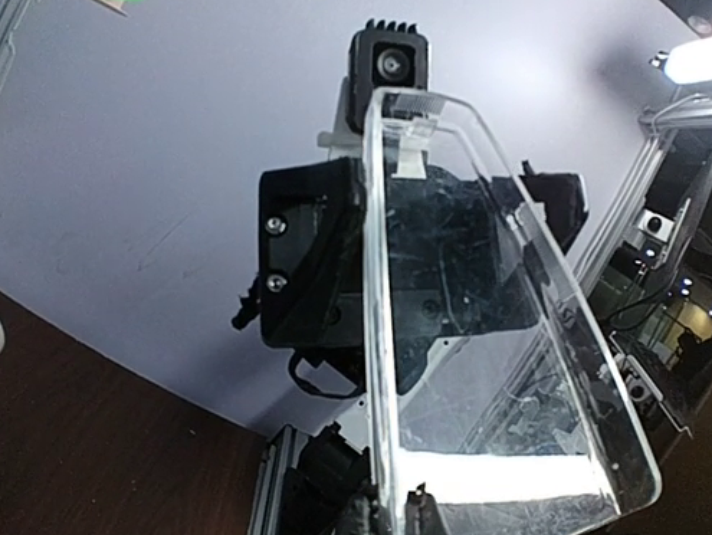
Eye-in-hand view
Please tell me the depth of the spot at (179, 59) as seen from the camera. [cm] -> 63.1 cm
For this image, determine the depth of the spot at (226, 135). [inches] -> 25.9 in
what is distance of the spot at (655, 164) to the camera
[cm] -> 65.5 cm
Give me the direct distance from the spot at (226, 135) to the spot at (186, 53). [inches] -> 5.5 in
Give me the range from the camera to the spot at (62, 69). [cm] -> 62.4 cm
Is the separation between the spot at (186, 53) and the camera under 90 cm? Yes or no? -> yes
